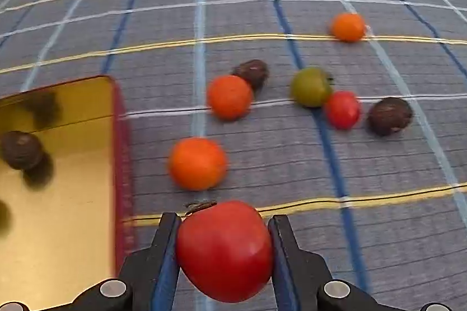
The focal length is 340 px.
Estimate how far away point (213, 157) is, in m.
0.234
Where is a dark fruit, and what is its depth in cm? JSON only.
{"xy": [390, 114], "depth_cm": 25.6}
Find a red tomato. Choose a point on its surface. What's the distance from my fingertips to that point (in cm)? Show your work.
Where the fingertips would meet: at (221, 222), depth ≈ 13.1 cm
Red tomato: at (225, 253), depth ≈ 9.5 cm
Forward = object depth − fingertip depth = 9.5 − 13.1 = -3.6 cm
Right of the fingertips ≈ 0.1 cm
Down from the fingertips ≈ 0.0 cm
Distance = √(forward² + right² + down²) = √((-3.6)² + 0.1² + 0.0²) = 3.6 cm
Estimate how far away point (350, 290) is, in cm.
7.6
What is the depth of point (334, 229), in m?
0.217
